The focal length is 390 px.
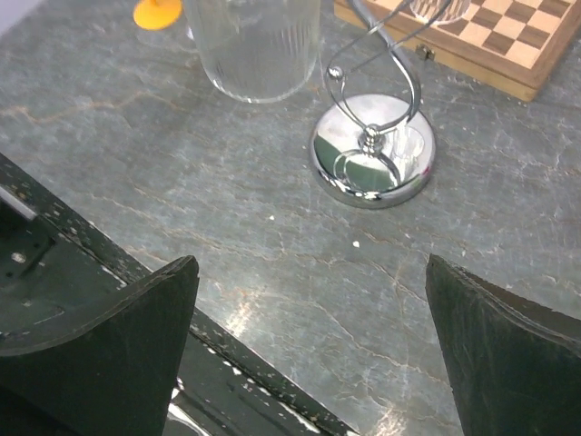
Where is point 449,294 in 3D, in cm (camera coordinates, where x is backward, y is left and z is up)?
(-12.1, -5.1, -2.4)

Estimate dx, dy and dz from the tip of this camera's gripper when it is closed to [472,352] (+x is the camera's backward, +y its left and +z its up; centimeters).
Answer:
(4.6, -4.2, -1.9)

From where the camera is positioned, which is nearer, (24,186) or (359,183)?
(359,183)

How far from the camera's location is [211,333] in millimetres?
403

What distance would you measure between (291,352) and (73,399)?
1.069 ft

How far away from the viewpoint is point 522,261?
38.3cm

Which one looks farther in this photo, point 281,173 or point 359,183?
point 281,173

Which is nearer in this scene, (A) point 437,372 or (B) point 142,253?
(A) point 437,372

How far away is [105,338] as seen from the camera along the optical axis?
8.7 cm

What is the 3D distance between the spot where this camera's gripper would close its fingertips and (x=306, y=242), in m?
0.28

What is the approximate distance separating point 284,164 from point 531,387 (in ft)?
1.34

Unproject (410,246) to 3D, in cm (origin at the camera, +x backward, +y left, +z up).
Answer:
(-40.6, -12.7, -3.0)

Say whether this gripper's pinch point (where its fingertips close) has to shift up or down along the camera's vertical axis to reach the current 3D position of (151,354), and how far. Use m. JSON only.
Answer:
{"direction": "down", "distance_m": 0.020}

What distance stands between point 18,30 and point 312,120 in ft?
1.63

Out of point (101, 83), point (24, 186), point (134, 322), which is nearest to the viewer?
point (134, 322)

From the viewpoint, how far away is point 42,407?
0.07m

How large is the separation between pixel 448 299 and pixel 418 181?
0.32 meters

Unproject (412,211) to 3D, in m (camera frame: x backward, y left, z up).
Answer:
(-0.421, -0.134, 0.007)

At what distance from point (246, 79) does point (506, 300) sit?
0.17m

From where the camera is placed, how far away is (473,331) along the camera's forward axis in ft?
0.34

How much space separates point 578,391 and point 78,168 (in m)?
0.55

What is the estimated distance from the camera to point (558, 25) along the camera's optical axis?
46.0 cm

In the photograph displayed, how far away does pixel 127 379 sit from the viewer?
97 mm

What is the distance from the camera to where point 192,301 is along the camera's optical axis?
14.7 cm

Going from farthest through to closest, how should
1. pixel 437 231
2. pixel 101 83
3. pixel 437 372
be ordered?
pixel 101 83 > pixel 437 231 > pixel 437 372

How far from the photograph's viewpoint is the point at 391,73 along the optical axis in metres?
0.50

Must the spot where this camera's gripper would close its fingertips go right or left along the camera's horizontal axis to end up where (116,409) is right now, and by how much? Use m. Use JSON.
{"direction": "left", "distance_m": 0.048}
